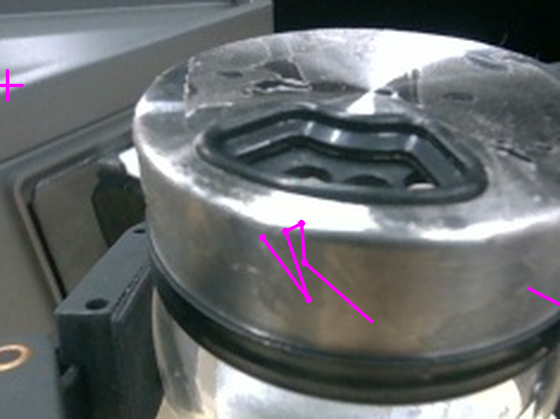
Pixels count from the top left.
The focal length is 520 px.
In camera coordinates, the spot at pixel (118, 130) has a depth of 229 millimetres.
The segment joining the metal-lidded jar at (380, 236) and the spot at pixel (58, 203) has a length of 194 millimetres.
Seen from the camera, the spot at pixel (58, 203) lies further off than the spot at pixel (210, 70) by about 135 millimetres.
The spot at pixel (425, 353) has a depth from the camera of 58 millimetres.
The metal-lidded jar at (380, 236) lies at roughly 51 millimetres from the camera.
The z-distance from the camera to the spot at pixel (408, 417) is 62 millimetres.
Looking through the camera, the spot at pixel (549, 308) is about 61 millimetres away.
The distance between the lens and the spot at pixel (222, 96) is 74 millimetres.
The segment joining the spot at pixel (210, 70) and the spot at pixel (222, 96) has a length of 10 millimetres.
